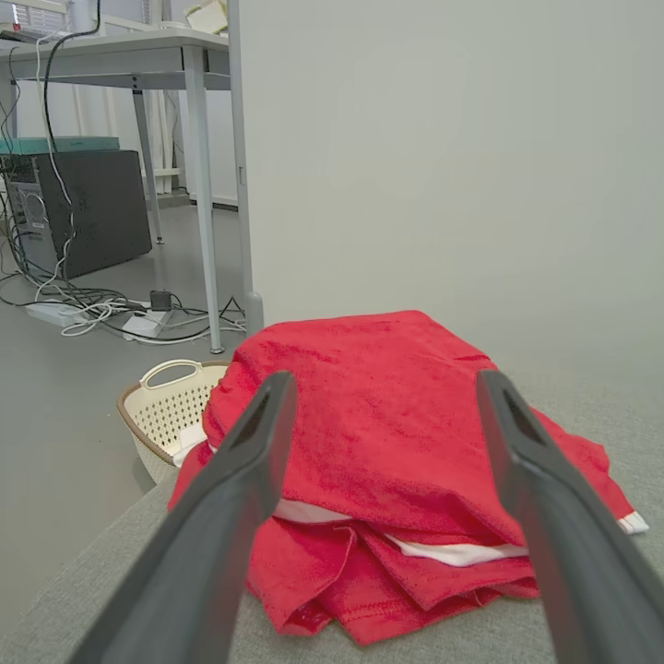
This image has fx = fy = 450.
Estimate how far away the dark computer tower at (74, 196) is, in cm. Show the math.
True size ≈ 41.7 cm
Edges: (68, 152), (86, 273)
Apparent size = √((86 − 68)² + (273 − 152)²) = 122 px
Depth = focal length × true size / apparent size = 450 × 41.7 / 122 = 153.8 cm
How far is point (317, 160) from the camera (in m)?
0.82
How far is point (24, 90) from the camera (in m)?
1.55
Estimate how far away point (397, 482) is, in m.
0.23
